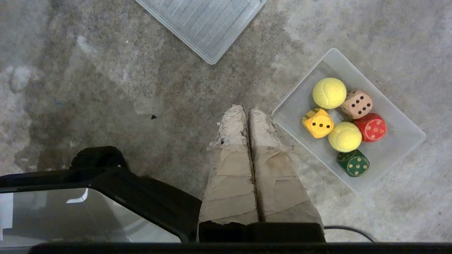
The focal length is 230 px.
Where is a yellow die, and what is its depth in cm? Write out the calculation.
Location: (317, 122)
Endpoints: (308, 111), (328, 133)
Size in pixels = √((328 − 308)² + (133 − 111)²) = 30 px
True size ≈ 6.1 cm
Distance from the camera = focal length × true size / size in pixels = 230 × 6.1 / 30 = 46.8 cm
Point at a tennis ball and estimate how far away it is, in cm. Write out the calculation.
Location: (330, 90)
Endpoints: (329, 77), (329, 108)
Size in pixels = 108 − 77 = 31 px
True size ≈ 6.2 cm
Distance from the camera = focal length × true size / size in pixels = 230 × 6.2 / 31 = 46.0 cm
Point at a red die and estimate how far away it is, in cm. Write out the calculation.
Location: (371, 124)
Endpoints: (366, 115), (378, 139)
Size in pixels = √((378 − 366)² + (139 − 115)²) = 27 px
True size ≈ 5.6 cm
Distance from the camera = focal length × true size / size in pixels = 230 × 5.6 / 27 = 47.7 cm
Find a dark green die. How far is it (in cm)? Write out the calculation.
Location: (352, 159)
Endpoints: (345, 152), (363, 173)
Size in pixels = √((363 − 345)² + (173 − 152)²) = 28 px
True size ≈ 5.8 cm
Distance from the camera = focal length × true size / size in pixels = 230 × 5.8 / 28 = 47.6 cm
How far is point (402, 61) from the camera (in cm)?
48.2
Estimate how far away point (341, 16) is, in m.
0.471
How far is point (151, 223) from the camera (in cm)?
32.9
